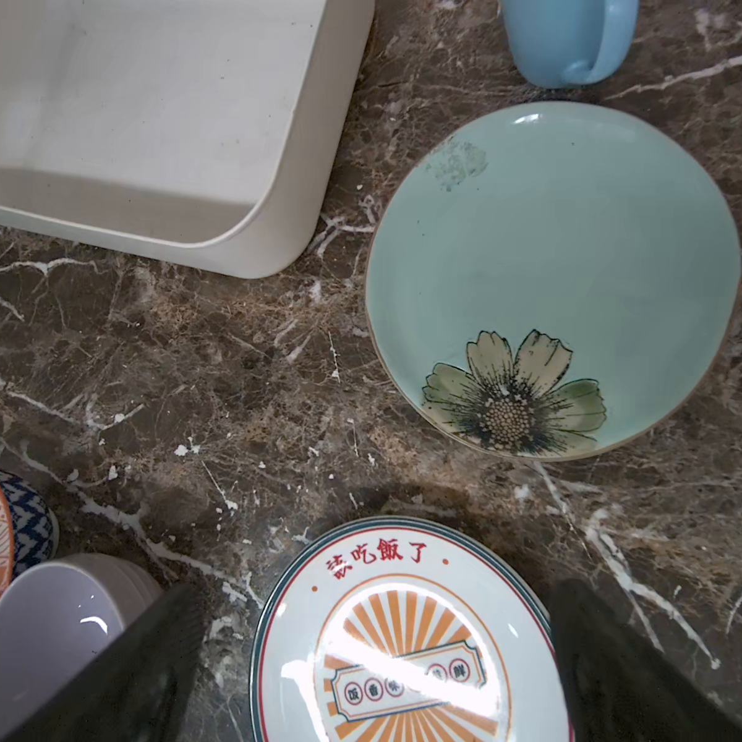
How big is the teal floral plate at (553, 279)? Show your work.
True size ≈ 19.5 cm
Edge pixels: (377, 230), (725, 331)
Apparent size = √((725 - 377)² + (331 - 230)²) = 362 px
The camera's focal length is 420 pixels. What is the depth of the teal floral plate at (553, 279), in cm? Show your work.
Depth = focal length × true size / apparent size = 420 × 19.5 / 362 = 22.6 cm
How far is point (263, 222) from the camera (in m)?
0.235
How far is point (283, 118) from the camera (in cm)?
32.1
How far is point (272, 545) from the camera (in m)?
0.277
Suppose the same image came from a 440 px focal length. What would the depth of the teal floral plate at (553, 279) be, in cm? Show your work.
Depth = focal length × true size / apparent size = 440 × 19.5 / 362 = 23.7 cm
